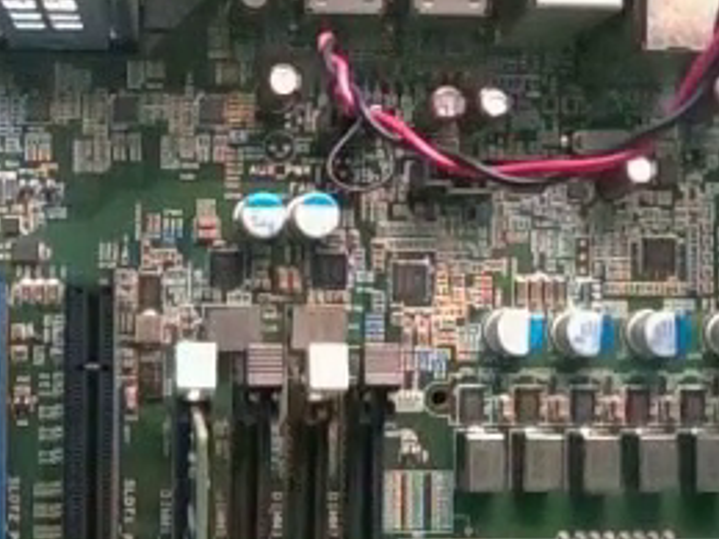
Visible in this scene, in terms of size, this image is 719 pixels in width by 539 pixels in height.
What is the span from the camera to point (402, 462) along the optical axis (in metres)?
0.20

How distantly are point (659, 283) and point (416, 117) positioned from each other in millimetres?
55

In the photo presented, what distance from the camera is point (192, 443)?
178 mm

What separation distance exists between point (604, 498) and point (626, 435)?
0.01 meters

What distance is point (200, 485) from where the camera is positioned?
171 millimetres

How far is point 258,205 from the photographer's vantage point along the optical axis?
0.19m

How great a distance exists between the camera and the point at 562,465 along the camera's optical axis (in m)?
0.20

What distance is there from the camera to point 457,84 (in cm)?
20.5

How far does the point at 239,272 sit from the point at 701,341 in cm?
8.6

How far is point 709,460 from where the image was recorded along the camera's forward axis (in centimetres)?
20.7

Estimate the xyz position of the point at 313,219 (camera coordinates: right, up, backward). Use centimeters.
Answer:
(-0.8, 0.9, -19.3)

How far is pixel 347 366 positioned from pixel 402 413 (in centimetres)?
2.5

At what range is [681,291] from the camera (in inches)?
8.41

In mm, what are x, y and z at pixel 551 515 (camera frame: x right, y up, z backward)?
(34, -45, -208)

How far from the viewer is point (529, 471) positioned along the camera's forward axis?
7.93 inches

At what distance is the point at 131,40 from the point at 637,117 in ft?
0.31

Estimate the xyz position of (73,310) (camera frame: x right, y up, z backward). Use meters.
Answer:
(-0.050, -0.007, -0.185)

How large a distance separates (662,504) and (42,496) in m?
0.11
